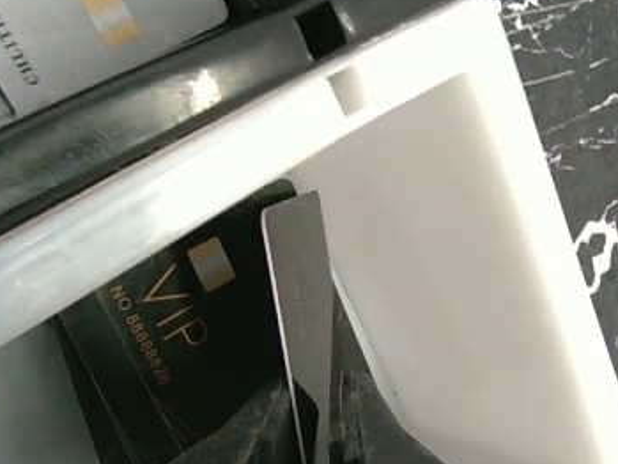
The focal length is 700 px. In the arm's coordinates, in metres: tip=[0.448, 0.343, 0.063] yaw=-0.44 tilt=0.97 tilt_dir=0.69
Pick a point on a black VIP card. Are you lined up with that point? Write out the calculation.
Black VIP card: at (162, 316)
Going straight down, the gripper lands at: (312, 384)
Offset right in the picture: about -0.023 m
Offset up in the picture: about 0.014 m
Picture right, in the arm's axes = (cos(yaw), sin(yaw)) = (cos(-0.44), sin(-0.44)) = (0.905, -0.426)
Picture up, in the arm's axes = (-sin(yaw), cos(yaw)) = (0.426, 0.905)
Move = offset right * picture right + offset up * picture up = -0.023 * (0.905, -0.426) + 0.014 * (0.426, 0.905) = (-0.015, 0.022) m
New position = tip + move = (0.448, 0.343) + (-0.015, 0.022) = (0.433, 0.365) m
Distance to move = sqrt((-0.015)^2 + 0.022^2) = 0.027 m
Lined up (within 0.02 m)? 0.027 >= 0.02, so no
